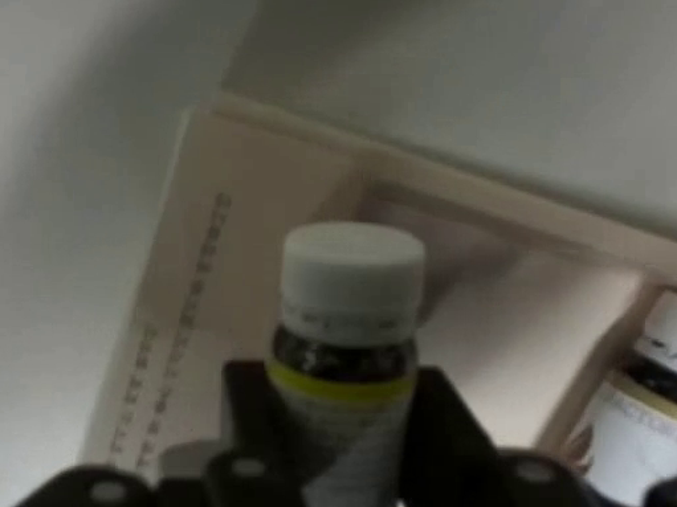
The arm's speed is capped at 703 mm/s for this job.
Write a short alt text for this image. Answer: A white-capped bottle sits between dark gripper fingers, with a pale box and another bottle behind it.
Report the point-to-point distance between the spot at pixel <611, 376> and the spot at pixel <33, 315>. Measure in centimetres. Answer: about 12.4cm
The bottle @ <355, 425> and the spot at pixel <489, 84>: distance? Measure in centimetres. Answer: about 9.0cm
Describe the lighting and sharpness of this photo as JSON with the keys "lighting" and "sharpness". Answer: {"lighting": "dim", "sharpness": "blurry"}
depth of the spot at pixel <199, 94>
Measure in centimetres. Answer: about 20.4cm
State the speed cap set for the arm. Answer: The arm's speed is capped at 703 mm/s.
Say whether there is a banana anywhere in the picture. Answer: No, there is no banana in the picture.
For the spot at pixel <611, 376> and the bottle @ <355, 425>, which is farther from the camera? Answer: the spot at pixel <611, 376>
